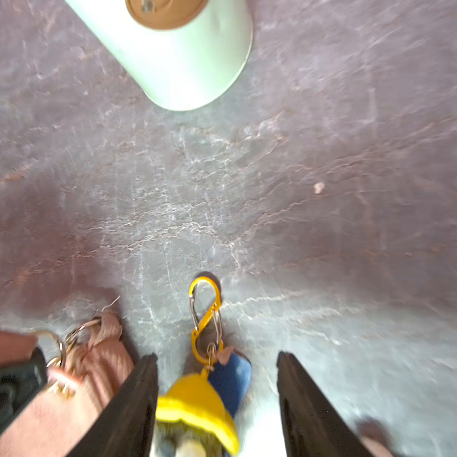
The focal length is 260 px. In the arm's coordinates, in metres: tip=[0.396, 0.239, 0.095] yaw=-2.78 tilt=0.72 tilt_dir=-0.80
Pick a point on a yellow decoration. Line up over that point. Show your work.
Yellow decoration: pixel (192, 403)
Where the gripper would land: (256, 328)
Gap right in the image ≈ -0.028 m
Gap up in the image ≈ -0.031 m
Image right, in the arm's axes = (cos(yaw), sin(yaw)) = (cos(-2.78), sin(-2.78)) = (-0.935, -0.354)
Image up, in the arm's axes = (-sin(yaw), cos(yaw)) = (0.354, -0.935)
Move = gap right × image right + gap up × image up = -0.028 × (-0.935, -0.354) + (-0.031) × (0.354, -0.935) = (0.015, 0.039) m
New position = tip + move = (0.396, 0.239) + (0.015, 0.039) = (0.411, 0.278) m
Length of the move = √(0.015² + 0.039²) = 0.042 m
Lined up before moving (within 0.02 m)? 0.042 ≥ 0.02, so no
